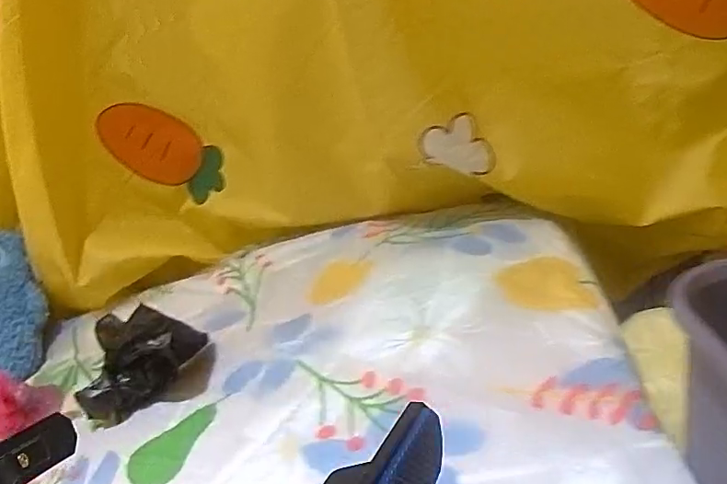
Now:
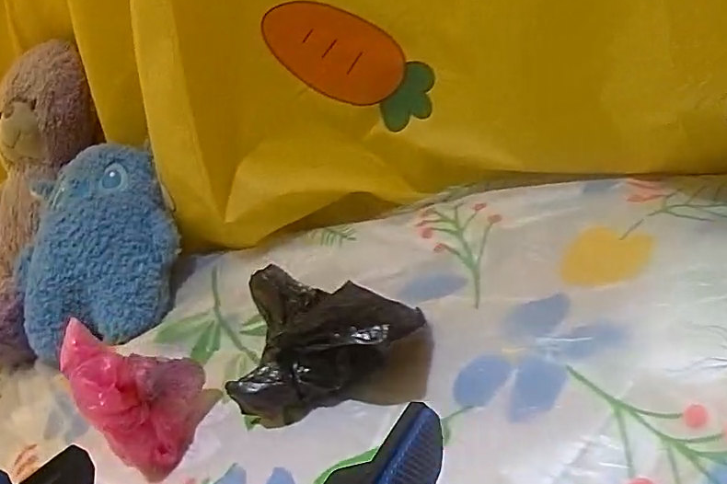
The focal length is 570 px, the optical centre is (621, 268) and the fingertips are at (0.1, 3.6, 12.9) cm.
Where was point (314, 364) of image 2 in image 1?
[132, 374]
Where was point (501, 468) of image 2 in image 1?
[242, 429]
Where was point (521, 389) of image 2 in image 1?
[265, 379]
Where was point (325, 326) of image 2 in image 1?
[133, 340]
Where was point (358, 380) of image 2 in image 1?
[163, 386]
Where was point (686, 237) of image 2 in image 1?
[394, 258]
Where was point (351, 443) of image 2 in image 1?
[156, 429]
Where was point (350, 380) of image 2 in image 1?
[157, 385]
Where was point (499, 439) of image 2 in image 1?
[245, 411]
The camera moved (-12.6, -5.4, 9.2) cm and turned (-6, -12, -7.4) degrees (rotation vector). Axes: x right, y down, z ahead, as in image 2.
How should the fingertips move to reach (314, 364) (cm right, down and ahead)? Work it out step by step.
In image 1: (132, 374)
Lens distortion: large, but it has little effect on this depth
Corrected for the turn = (132, 374) rotated by (6, 12, 7.4) degrees = (308, 256)
Parallax in y = 256 - 364 = -108 px
Pixels from centre = 256 - 268 = -12 px
Depth = (focal length · move down - pixels from centre · move ahead) / parallax = (570 · (-5.4) - (-12) · 9.2) / (-108) = (-3078 - (-110.4)) / (-108) = -2967.6 / (-108) = 27.5 cm
Right of the camera ≈ -16.7 cm
Down from the camera ≈ 5.3 cm
From the fingertips = (right, down, depth) - fingertips = (-16.7, 5.3, 27.5) - (0.1, 3.6, 12.9) = (-16.8, 1.7, 14.6) cm
Between the fingers? no
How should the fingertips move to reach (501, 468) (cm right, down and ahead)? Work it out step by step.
In image 1: (242, 429)
Lens distortion: too large to triangulate
Depth by eye ≈ 25.4 cm
Right of the camera ≈ -5.7 cm
Down from the camera ≈ 9.5 cm
From the fingertips = (right, down, depth) - fingertips = (-5.7, 9.5, 25.4) - (0.1, 3.6, 12.9) = (-5.8, 5.9, 12.5) cm
Between the fingers? no
